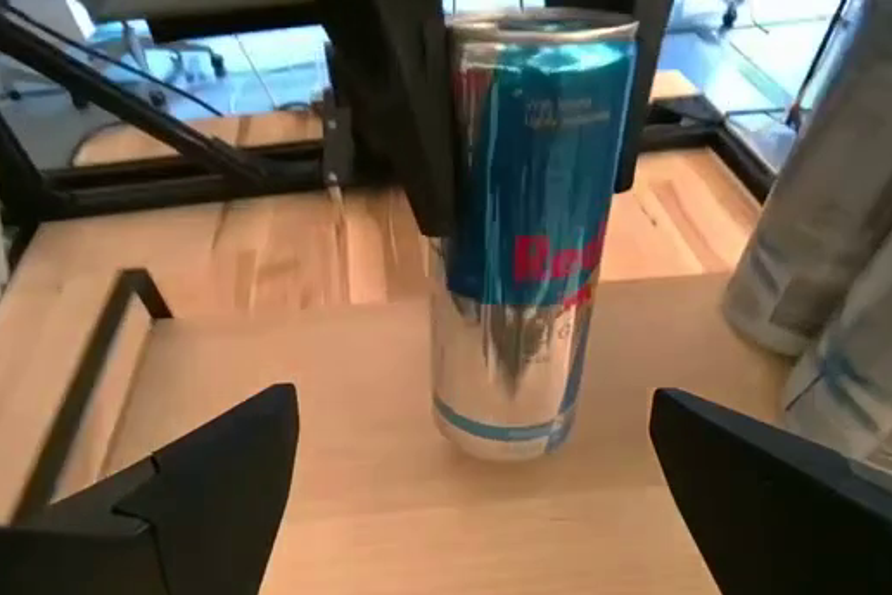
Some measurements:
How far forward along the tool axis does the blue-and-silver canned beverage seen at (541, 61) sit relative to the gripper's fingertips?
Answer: 4.1 centimetres
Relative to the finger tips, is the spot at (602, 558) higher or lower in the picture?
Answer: Lower
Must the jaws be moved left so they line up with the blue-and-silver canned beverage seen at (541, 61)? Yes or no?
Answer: No
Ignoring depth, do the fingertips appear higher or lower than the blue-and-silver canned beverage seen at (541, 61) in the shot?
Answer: Lower
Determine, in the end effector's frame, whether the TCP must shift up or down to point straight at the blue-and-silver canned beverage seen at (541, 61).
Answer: Up
